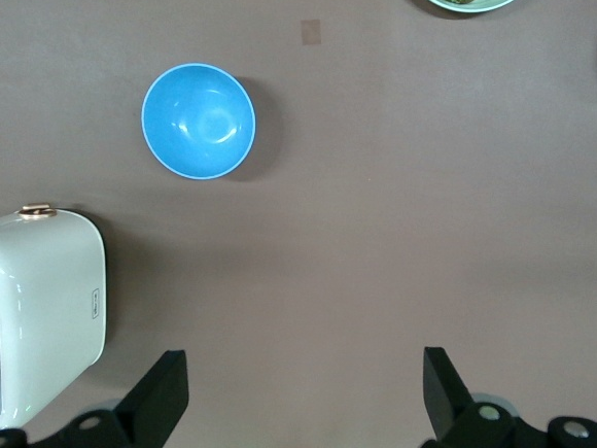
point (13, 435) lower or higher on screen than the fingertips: lower
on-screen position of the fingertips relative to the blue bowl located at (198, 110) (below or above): below
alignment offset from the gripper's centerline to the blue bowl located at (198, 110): left: 6.3 in, then up: 6.0 in
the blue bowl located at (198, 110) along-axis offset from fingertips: 13.9 in
